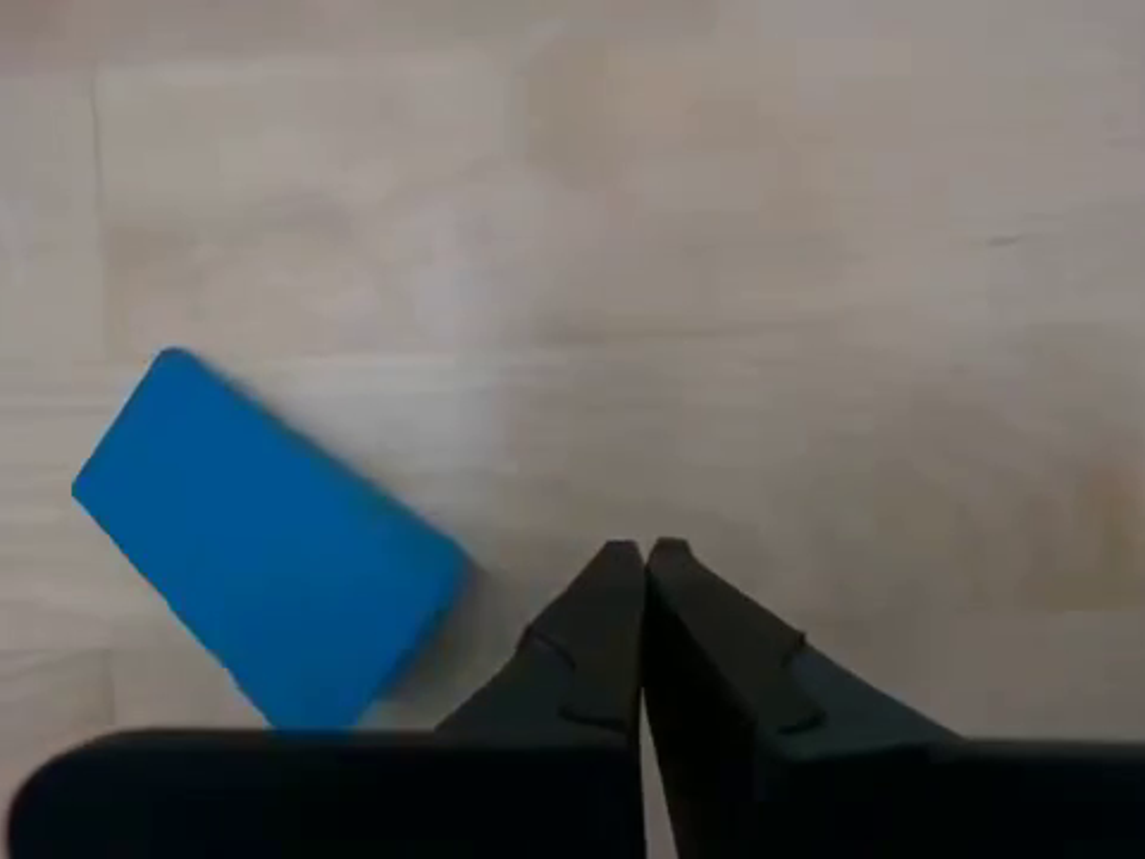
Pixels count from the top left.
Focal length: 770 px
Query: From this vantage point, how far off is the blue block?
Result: Somewhere near 4.5 in.
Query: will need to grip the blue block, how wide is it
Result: Around 1.2 in, I'd say.
